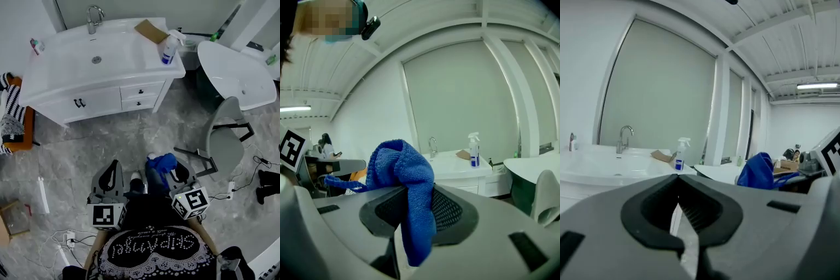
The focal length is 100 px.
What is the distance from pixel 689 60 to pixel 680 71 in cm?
29.1

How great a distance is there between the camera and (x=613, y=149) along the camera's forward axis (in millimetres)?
660

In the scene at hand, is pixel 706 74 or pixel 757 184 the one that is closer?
pixel 757 184

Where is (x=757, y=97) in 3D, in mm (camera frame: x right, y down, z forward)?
(1926, -1308, 2934)

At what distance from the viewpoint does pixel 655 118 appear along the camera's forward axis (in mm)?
1065

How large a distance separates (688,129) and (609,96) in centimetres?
108.9

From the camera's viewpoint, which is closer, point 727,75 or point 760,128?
point 727,75

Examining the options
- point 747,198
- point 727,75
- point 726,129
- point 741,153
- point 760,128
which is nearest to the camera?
point 747,198

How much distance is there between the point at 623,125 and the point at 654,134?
0.37 meters

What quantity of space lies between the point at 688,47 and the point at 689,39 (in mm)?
200

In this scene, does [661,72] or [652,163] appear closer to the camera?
[652,163]

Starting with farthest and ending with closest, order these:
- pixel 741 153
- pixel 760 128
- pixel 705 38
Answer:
pixel 760 128 > pixel 741 153 > pixel 705 38

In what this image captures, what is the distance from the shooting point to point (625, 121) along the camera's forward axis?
0.84 metres

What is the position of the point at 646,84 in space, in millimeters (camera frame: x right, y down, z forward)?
(-597, -630, 910)

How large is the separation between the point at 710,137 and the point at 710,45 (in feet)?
5.60

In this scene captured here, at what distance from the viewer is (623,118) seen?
2.690ft

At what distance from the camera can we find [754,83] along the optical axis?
2.60 metres

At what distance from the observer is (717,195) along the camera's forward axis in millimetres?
70

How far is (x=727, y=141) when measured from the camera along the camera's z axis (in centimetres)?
216.8

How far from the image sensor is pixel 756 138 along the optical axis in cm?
294.0

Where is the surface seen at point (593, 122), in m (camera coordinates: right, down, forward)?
(-0.918, -0.126, 0.549)

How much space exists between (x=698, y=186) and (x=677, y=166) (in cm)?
64.1

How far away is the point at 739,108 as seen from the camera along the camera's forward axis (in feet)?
7.81
